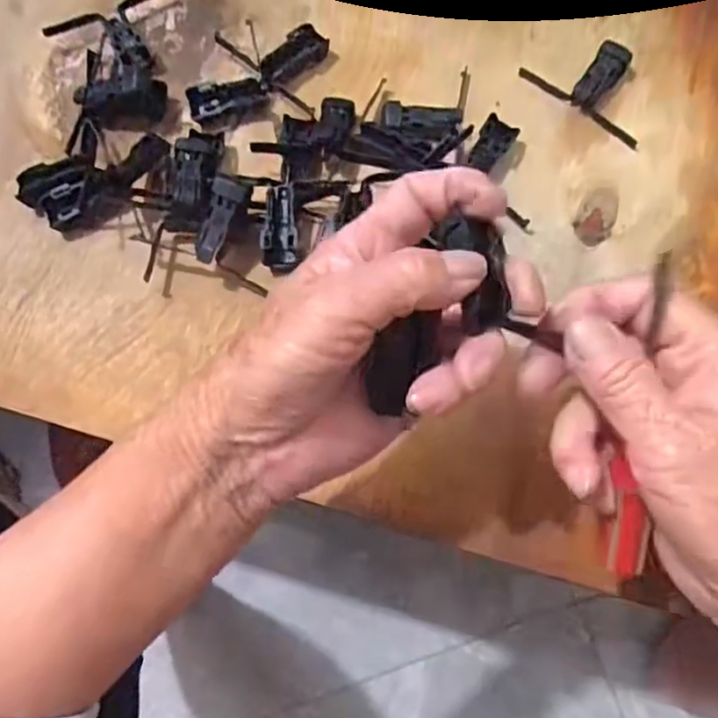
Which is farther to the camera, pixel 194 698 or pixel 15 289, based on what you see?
pixel 194 698

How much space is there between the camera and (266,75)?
39.9 centimetres

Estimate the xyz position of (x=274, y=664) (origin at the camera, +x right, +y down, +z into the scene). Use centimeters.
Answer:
(-8.3, 29.9, 64.1)

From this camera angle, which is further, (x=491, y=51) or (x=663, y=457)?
(x=491, y=51)

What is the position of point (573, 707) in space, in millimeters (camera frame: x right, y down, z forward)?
(210, 342, 641)

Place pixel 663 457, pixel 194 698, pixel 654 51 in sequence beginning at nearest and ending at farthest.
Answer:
pixel 663 457 < pixel 654 51 < pixel 194 698

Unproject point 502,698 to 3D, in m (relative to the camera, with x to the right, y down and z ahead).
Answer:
(0.140, 0.332, 0.640)

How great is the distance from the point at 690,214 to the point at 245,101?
27.3 centimetres

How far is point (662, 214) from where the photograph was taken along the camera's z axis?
0.382 meters

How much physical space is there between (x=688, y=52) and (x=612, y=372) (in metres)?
0.296

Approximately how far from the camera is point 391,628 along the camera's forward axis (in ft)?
2.149

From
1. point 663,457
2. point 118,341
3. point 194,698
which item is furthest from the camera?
point 194,698

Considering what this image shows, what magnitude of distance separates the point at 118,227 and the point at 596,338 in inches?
10.91

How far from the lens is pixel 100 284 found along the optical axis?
1.232 feet

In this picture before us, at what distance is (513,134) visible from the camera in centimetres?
38.3

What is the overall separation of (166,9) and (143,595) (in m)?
0.376

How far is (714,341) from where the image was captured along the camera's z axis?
0.221m

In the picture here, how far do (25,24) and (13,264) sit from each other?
0.567 ft

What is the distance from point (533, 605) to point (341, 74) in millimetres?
525

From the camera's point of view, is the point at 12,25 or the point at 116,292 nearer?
the point at 116,292

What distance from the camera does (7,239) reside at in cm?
38.1

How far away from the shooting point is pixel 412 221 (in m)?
0.247

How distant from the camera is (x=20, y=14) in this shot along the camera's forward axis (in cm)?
43.0
